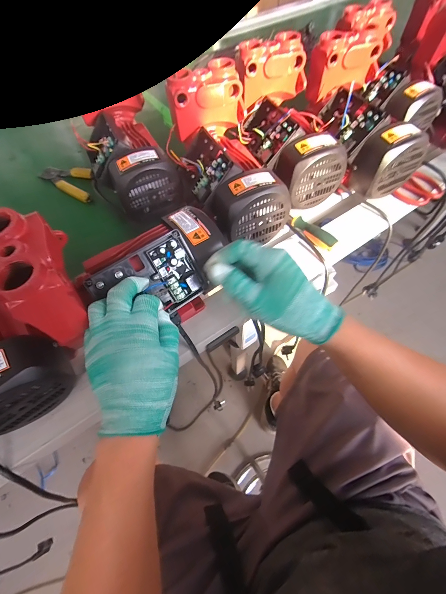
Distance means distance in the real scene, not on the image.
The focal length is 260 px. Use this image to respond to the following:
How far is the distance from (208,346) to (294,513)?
0.278 m

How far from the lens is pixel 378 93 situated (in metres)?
0.531

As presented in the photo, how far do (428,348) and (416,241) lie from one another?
1.782 feet

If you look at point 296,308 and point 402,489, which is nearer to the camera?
point 296,308

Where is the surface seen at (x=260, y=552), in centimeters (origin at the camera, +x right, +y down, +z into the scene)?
(5.3, 36.1, 36.7)

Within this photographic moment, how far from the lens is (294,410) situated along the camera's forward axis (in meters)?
0.555

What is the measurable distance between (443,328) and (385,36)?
47.74 inches

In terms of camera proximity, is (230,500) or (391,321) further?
(391,321)

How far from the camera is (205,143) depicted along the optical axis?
44.8 centimetres

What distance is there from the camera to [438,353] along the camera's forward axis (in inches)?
48.51

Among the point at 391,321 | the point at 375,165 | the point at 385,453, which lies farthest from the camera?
the point at 391,321

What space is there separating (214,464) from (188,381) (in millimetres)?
313

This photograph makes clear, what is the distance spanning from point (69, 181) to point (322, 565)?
0.787 m

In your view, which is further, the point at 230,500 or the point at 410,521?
the point at 230,500

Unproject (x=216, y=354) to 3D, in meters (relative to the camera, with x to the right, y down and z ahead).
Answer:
(-0.027, 0.239, 1.083)

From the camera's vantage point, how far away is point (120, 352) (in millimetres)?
248

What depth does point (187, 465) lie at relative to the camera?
954 mm

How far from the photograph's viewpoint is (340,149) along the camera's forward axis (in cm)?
43.1

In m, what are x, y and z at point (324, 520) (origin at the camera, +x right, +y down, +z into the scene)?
(0.135, 0.297, 0.344)

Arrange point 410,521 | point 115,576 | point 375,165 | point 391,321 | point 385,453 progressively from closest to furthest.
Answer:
point 115,576
point 410,521
point 385,453
point 375,165
point 391,321

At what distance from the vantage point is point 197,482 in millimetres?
505

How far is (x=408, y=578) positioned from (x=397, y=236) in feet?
4.760

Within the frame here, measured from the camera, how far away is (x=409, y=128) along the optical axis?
43.8cm
